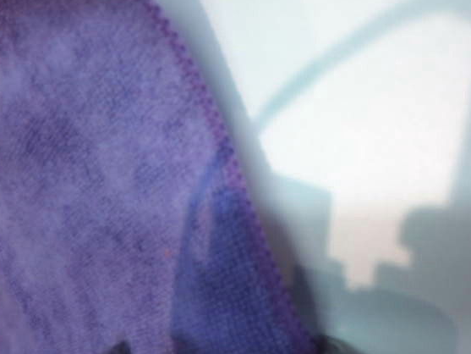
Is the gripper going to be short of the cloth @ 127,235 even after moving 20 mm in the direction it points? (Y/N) Y
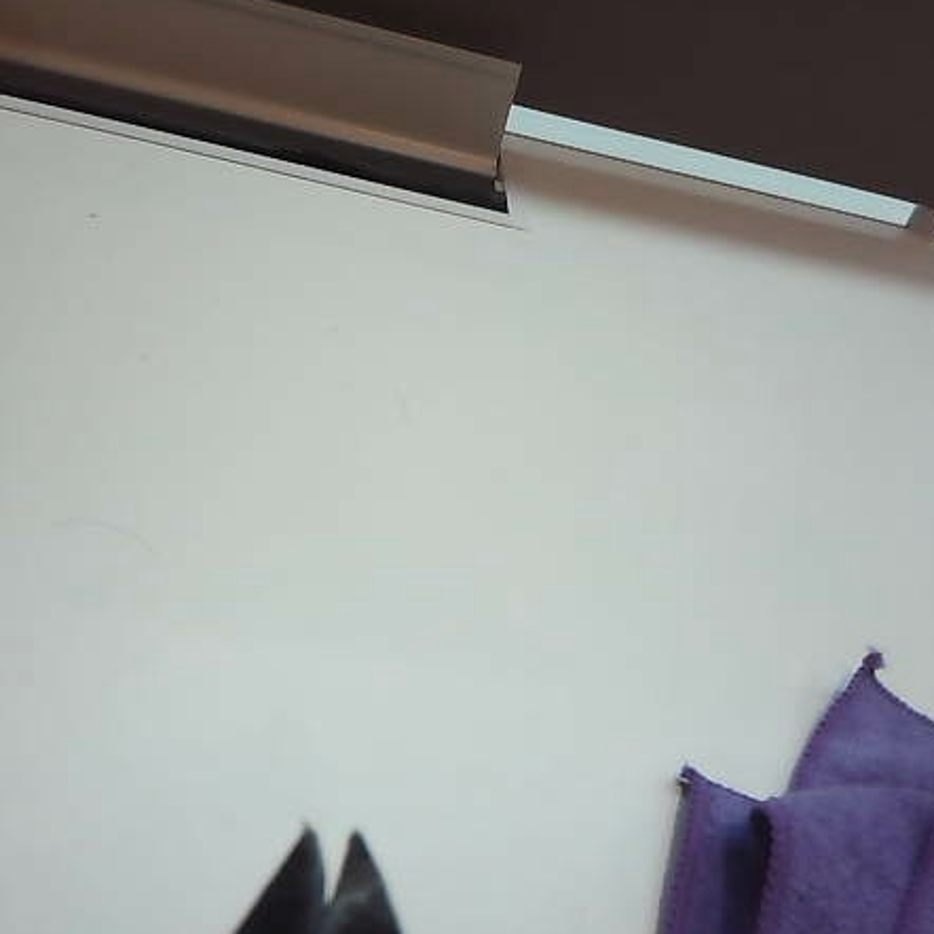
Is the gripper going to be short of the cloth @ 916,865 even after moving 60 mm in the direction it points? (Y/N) Y
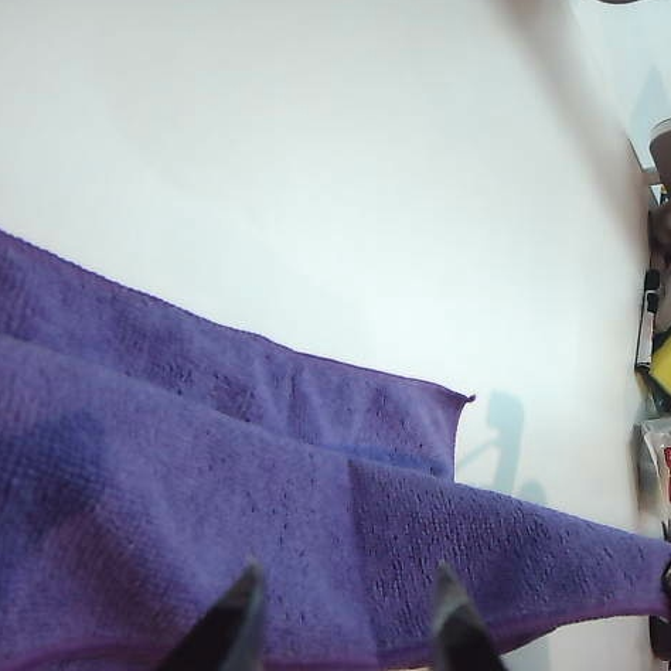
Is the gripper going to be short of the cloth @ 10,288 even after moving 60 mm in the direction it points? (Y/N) Y
